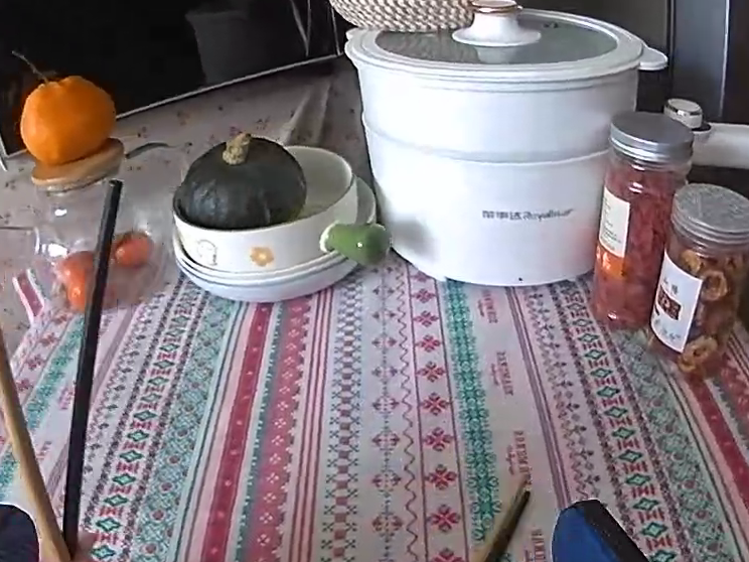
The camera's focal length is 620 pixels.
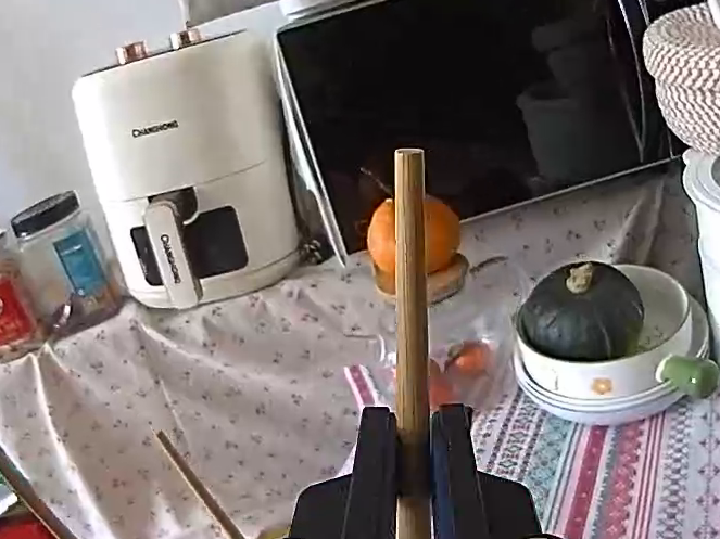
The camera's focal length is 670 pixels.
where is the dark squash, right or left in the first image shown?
left

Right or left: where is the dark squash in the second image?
right

